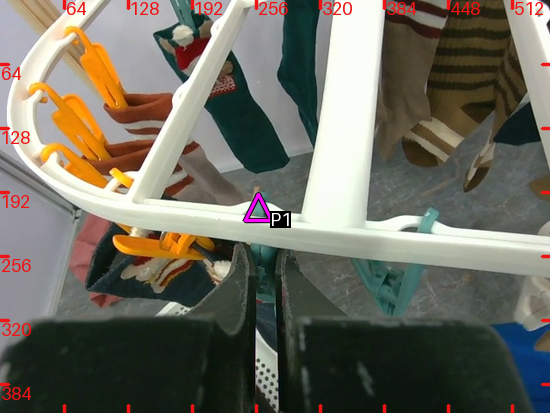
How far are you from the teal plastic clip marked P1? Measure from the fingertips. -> 0.028 m
